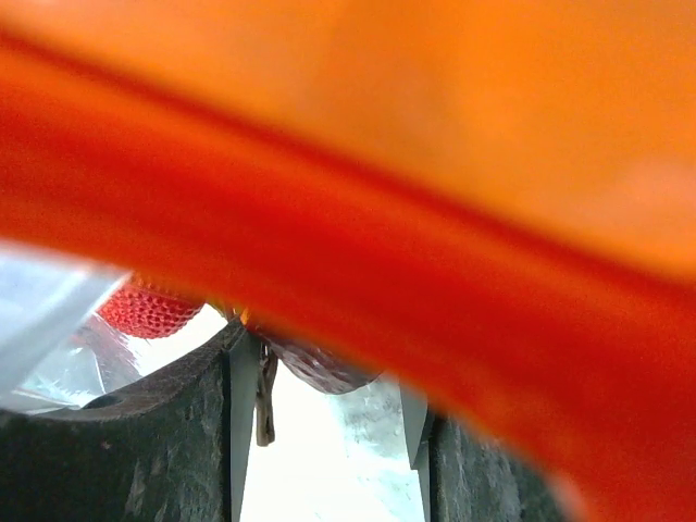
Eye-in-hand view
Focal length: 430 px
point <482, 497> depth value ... 6 centimetres
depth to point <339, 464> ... 18 centimetres
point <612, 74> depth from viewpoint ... 8 centimetres
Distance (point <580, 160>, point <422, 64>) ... 4 centimetres
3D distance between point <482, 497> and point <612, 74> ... 8 centimetres
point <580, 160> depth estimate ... 9 centimetres
